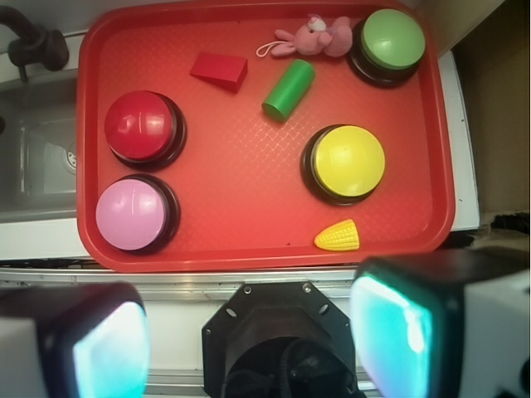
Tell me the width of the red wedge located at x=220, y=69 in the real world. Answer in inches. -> 1.4 inches
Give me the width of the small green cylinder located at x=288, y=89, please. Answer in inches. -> 1.2 inches
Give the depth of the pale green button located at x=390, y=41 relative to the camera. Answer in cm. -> 27.8 centimeters
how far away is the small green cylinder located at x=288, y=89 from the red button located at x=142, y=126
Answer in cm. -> 15.5 centimeters
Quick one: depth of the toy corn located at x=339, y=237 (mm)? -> 287 millimeters
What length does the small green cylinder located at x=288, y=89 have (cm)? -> 6.9 centimeters
